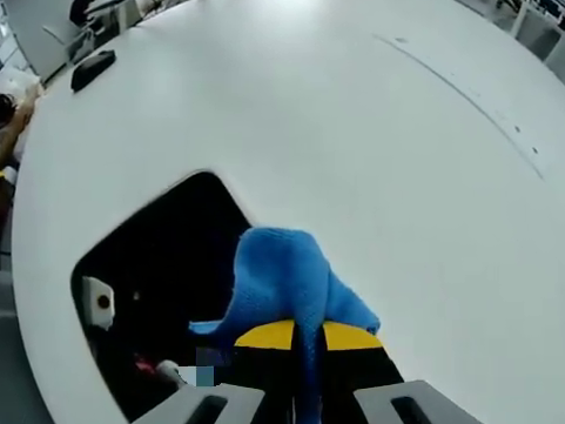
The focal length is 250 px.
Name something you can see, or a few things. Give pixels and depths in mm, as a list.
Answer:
- blue cloth [288,276]: 117 mm

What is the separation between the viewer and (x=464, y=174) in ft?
0.547

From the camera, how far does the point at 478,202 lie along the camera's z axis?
6.11 inches

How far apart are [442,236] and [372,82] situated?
0.166 meters

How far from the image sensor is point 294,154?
18.2cm

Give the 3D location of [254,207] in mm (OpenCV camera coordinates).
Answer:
(-19, -3, 165)

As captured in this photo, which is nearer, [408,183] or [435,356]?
[435,356]

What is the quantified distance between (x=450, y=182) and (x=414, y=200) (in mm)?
42

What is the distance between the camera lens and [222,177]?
175 millimetres

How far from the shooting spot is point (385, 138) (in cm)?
18.4

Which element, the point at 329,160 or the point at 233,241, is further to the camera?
the point at 329,160

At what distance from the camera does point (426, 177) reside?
6.58 inches

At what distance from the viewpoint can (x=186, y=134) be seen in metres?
0.200

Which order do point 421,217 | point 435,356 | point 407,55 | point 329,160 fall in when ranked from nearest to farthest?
point 435,356, point 421,217, point 329,160, point 407,55

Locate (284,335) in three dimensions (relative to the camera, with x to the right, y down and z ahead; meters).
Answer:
(0.000, 0.049, 0.091)

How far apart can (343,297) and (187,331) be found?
0.094 meters

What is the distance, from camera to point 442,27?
0.304 meters

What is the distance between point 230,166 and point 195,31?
0.305 metres
